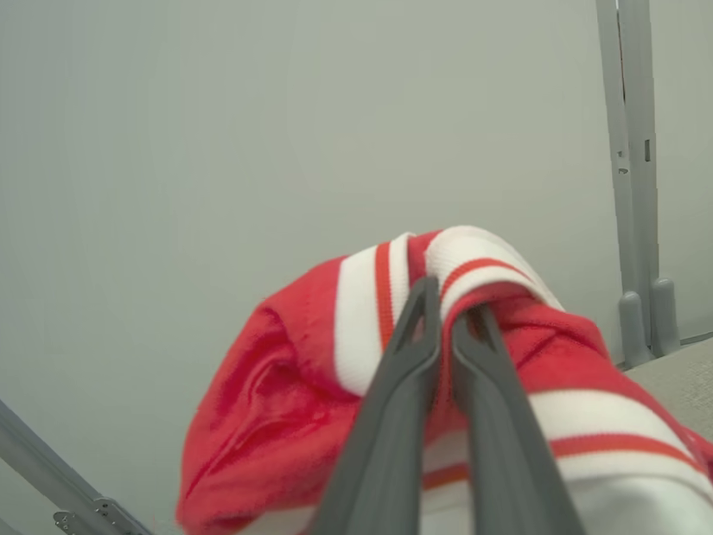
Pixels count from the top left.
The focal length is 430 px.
ok so point (x=255, y=192) and point (x=444, y=16), which one is further away from the camera in this shot
Use a full sentence.
Between point (x=444, y=16) and point (x=255, y=192), the one that lies farther from the camera is point (x=255, y=192).
Point (x=305, y=238) — depth? Use a full sentence.
Point (x=305, y=238) has a depth from the camera of 601 mm.
What's farther from the viewpoint: point (x=31, y=382) or point (x=514, y=153)? Use a full sentence.
Of point (x=31, y=382) and point (x=514, y=153), the camera is farther from point (x=31, y=382).
So how far away from us is point (x=590, y=162) in this picture? Use a full sentence.
Looking through the camera, point (x=590, y=162) is about 561 mm away.
